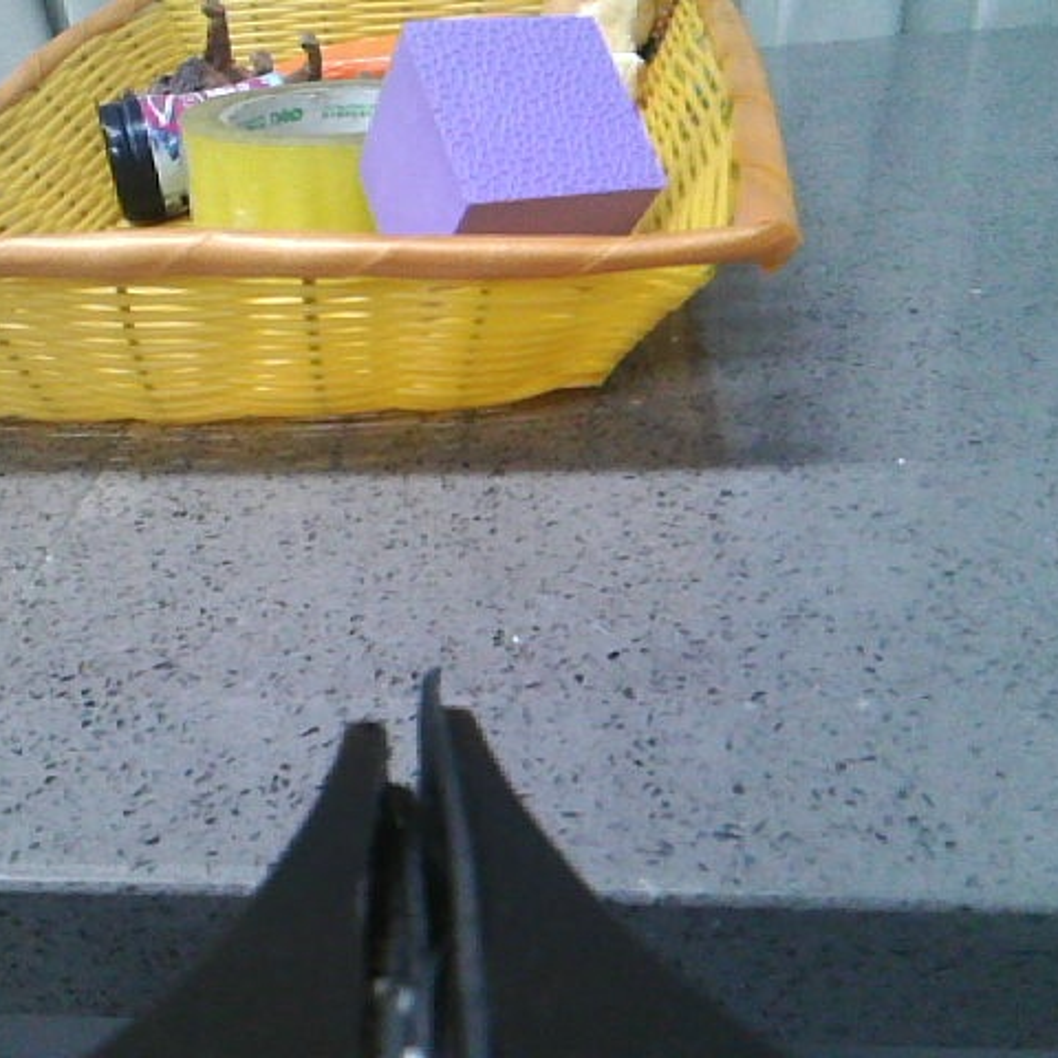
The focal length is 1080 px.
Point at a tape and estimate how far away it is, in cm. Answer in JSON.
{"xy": [274, 155], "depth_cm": 35.1}
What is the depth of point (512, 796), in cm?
9.4
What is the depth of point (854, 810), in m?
0.18
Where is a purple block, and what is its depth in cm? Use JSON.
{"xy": [510, 131], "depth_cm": 29.1}
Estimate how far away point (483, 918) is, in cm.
7.6
